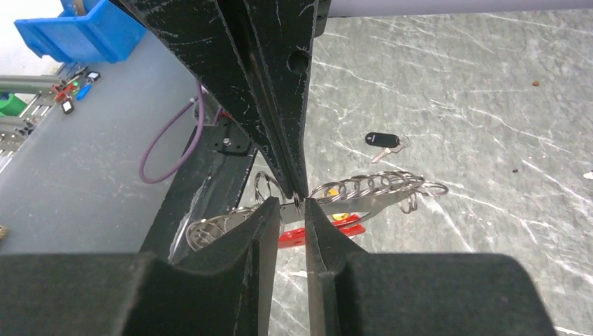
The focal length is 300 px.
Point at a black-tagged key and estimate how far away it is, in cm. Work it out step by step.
Position in the image: (384, 140)
Opposite edges: (365, 138), (399, 142)
Apparent span = √((399 - 365)² + (142 - 138)²) = 34 px
True span ≈ 5.0 cm
Depth = focal length · true span / apparent span = 300 · 5.0 / 34 = 44.1 cm
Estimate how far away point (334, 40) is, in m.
0.582
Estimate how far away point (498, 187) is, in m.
0.376
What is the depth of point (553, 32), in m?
0.487
